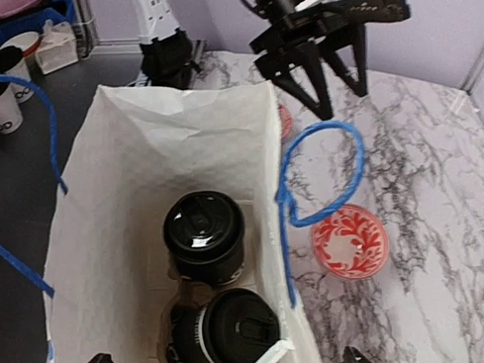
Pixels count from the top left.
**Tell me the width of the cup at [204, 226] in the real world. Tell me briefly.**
The cup at [204, 226] measures 82 mm across.

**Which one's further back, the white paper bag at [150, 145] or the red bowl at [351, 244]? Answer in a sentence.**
Between the white paper bag at [150, 145] and the red bowl at [351, 244], the greater distance from the camera belongs to the red bowl.

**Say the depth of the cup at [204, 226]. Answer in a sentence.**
The cup at [204, 226] appears at a camera distance of 349 mm.

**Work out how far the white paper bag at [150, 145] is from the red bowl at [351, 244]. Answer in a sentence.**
A string stretched from the white paper bag at [150, 145] to the red bowl at [351, 244] would measure 326 mm.

